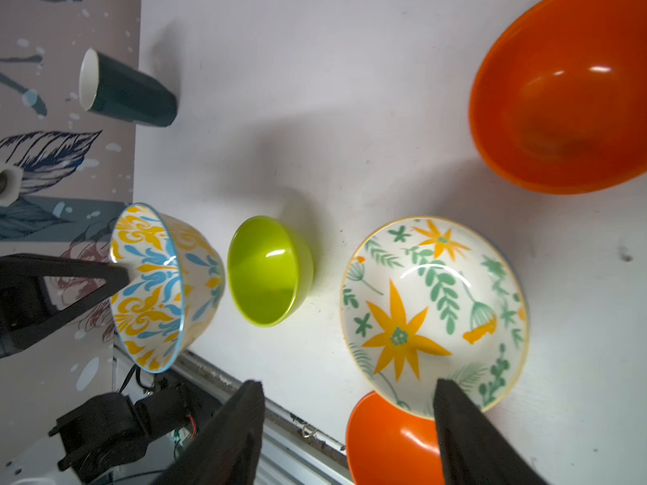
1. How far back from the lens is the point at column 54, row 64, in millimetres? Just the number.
557
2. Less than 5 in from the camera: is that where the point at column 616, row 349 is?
Nope.
